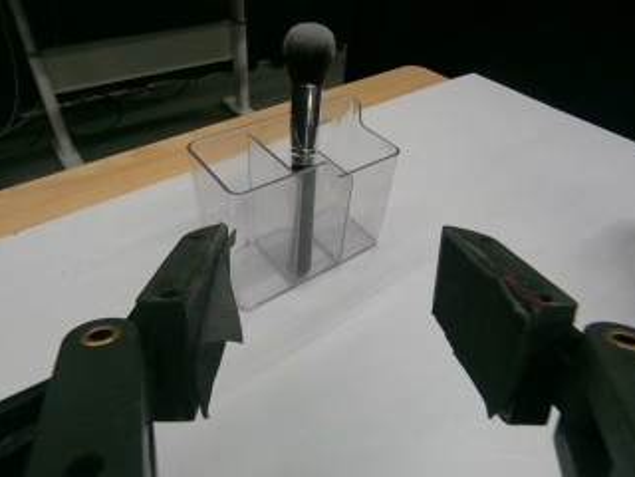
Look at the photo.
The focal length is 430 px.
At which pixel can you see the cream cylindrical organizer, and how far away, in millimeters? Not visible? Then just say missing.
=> missing
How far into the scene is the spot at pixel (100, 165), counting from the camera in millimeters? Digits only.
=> 433
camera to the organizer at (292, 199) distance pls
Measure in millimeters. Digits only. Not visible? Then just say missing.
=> 251
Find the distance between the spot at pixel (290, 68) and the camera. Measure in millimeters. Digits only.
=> 269
